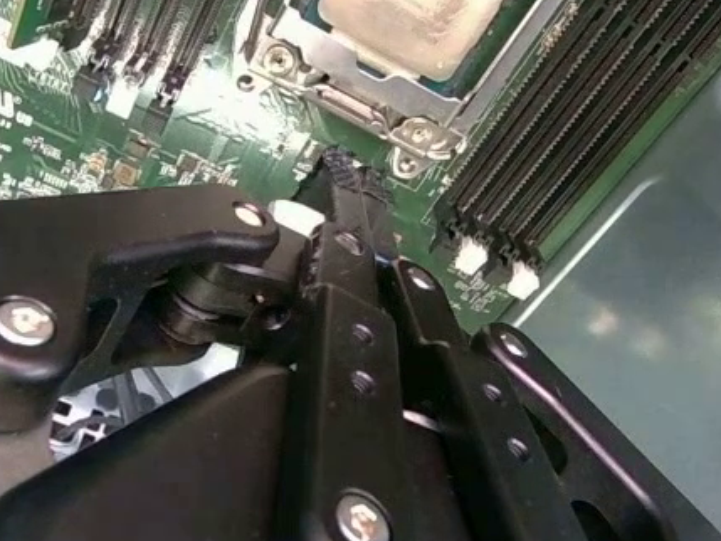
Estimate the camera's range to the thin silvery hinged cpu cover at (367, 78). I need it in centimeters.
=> 18.6
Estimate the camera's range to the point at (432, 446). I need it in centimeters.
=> 9.1
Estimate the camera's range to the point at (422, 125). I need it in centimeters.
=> 19.7
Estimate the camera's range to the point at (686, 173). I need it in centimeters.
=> 19.8
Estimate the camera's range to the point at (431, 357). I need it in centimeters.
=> 10.4
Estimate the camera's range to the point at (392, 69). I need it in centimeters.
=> 18.6
